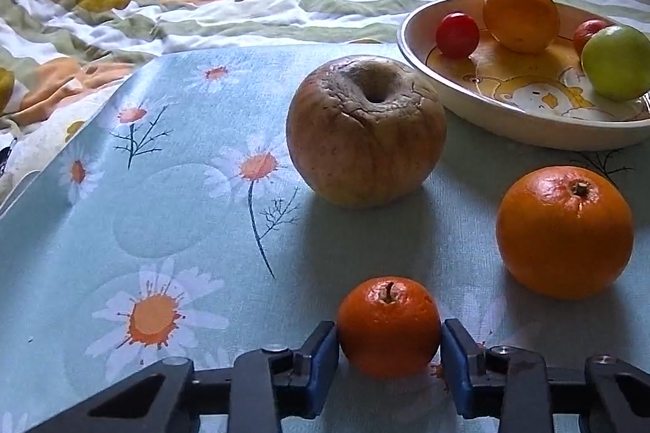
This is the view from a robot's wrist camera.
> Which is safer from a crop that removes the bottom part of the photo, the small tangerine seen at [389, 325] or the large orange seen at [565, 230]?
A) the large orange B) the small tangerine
A
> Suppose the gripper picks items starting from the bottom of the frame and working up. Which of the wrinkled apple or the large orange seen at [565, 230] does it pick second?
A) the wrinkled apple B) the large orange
A
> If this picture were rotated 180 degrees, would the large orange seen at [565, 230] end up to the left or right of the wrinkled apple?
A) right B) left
B
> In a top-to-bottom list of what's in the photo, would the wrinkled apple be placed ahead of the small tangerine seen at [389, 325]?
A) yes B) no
A
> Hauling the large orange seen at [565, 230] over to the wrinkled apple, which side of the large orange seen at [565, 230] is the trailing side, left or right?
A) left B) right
B
